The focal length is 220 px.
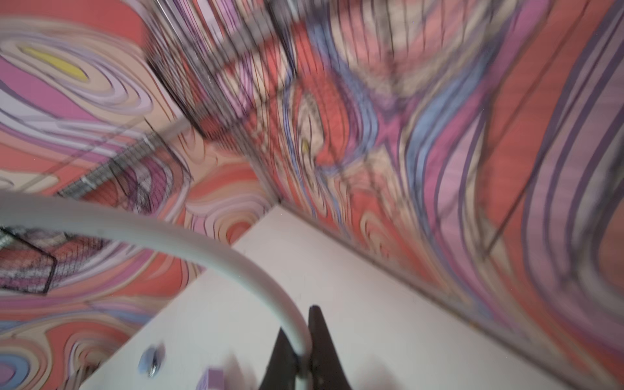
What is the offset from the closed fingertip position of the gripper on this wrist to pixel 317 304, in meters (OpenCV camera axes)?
(0.033, 0.165, 0.366)

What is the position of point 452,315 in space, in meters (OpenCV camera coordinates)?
(0.245, 0.183, 0.354)

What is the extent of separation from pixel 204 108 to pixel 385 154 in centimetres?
52.6

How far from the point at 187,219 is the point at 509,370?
764mm

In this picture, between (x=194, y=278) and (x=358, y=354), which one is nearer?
(x=358, y=354)

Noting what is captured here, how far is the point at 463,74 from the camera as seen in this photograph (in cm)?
20.4

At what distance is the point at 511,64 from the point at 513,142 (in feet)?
0.231

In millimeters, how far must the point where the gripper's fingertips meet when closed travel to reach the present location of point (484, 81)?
240

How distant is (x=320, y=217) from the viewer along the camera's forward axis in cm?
65.4

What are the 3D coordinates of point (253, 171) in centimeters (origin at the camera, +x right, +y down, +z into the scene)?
(-17.1, -7.6, 77.0)

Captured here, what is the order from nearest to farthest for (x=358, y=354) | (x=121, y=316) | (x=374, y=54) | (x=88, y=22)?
(x=374, y=54), (x=358, y=354), (x=88, y=22), (x=121, y=316)

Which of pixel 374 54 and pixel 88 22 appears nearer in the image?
pixel 374 54

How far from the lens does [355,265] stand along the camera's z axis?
490 millimetres

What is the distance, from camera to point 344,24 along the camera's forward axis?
257 millimetres

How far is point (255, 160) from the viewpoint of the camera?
74.8 cm

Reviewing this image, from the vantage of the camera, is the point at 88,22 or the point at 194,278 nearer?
the point at 88,22

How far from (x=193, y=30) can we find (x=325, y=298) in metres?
0.674

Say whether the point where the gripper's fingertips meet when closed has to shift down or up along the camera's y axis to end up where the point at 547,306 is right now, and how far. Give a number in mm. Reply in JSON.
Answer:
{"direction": "down", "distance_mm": 83}

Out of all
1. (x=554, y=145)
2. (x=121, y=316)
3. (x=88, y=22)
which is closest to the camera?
(x=554, y=145)

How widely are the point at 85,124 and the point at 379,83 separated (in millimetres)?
647

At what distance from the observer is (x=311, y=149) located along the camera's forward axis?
1.586 ft

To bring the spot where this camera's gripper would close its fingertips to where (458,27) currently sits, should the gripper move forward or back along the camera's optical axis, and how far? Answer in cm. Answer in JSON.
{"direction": "forward", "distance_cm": 9.1}

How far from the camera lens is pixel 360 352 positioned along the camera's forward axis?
1.206ft

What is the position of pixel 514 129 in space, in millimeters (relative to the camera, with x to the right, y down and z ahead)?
(198, -56, 202)

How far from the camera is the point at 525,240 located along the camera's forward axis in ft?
0.835

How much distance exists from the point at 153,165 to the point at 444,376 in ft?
2.411

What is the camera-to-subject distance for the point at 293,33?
0.325m
